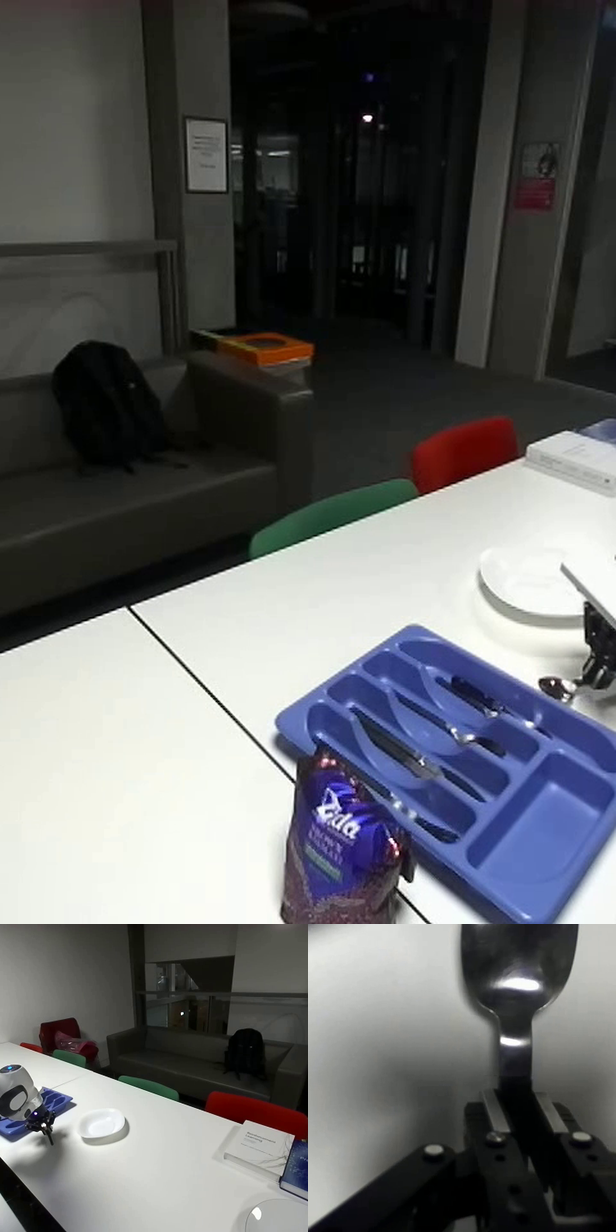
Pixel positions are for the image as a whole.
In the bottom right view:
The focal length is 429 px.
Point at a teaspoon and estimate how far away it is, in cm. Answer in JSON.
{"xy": [521, 926], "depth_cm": 15.5}
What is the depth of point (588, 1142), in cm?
12.1
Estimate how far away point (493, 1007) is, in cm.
16.2
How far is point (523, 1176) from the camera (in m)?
0.103
